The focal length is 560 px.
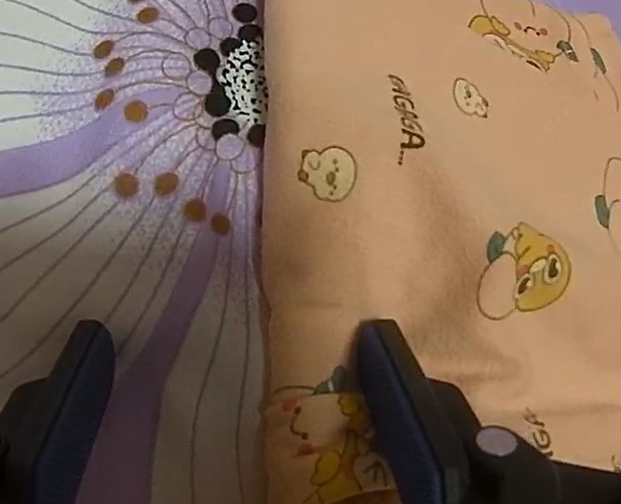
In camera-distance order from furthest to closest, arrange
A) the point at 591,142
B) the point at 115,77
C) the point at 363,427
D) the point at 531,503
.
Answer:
the point at 591,142
the point at 115,77
the point at 363,427
the point at 531,503

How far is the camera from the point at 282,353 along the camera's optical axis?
11.4cm

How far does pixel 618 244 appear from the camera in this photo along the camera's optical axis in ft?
0.501

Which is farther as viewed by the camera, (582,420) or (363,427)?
(582,420)

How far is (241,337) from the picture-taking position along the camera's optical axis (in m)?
0.121

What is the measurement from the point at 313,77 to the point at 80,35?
6.3 cm

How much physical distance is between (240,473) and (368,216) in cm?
6.2

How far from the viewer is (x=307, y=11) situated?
13.4 cm

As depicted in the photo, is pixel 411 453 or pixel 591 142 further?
pixel 591 142

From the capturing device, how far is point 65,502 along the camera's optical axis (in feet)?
0.254

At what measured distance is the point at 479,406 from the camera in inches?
4.80

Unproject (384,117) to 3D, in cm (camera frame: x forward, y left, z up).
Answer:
(13.1, -1.8, 3.2)

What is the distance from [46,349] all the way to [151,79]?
0.234ft

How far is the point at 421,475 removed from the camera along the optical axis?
0.081 m

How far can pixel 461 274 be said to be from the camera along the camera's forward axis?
12.6 cm

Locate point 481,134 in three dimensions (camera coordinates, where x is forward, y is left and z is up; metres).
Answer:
(0.144, -0.047, 0.031)

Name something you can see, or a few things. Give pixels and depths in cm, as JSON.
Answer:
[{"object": "peach garment", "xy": [494, 236], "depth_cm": 13.2}]

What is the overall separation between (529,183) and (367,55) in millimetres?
56
